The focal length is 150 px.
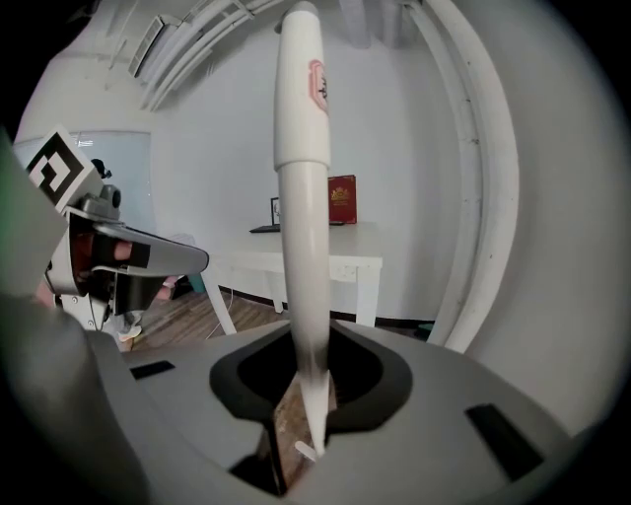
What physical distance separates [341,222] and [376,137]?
51.9 centimetres

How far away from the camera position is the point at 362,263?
310 millimetres

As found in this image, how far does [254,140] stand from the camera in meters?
0.918

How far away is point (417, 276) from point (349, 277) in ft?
2.311

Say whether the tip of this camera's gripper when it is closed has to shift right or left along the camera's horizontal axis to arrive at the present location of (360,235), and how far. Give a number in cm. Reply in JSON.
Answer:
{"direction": "right", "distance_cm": 15.9}

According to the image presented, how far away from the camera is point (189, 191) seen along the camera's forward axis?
1.362 metres

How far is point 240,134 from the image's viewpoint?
37.14 inches

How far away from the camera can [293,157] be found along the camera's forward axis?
61 millimetres

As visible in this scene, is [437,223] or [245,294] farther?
[245,294]

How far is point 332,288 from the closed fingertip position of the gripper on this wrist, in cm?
94.9

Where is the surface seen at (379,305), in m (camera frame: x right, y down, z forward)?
(0.425, 0.395, 0.944)

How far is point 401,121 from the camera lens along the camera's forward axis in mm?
600

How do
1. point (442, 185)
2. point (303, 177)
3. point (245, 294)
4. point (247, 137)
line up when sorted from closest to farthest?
point (303, 177) → point (442, 185) → point (247, 137) → point (245, 294)

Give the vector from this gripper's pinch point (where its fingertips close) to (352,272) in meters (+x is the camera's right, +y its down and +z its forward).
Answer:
(0.091, 0.006, 0.241)

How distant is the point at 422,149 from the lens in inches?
24.06

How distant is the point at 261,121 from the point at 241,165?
368 millimetres

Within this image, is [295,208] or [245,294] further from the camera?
[245,294]

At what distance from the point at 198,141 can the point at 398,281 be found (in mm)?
2244

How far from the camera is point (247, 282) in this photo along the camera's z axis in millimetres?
1350

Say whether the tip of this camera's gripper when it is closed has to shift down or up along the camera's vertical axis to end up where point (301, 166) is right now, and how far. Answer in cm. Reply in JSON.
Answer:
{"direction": "up", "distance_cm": 9.0}

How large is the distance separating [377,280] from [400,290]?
697 millimetres

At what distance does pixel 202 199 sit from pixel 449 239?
6.864 ft

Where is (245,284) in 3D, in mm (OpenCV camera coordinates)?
(-720, 365, 1375)

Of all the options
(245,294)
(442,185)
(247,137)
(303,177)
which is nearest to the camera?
(303,177)

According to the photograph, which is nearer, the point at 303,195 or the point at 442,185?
the point at 303,195

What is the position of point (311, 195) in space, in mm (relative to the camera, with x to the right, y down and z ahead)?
(-3, -23, 65)

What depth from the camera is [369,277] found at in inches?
12.97
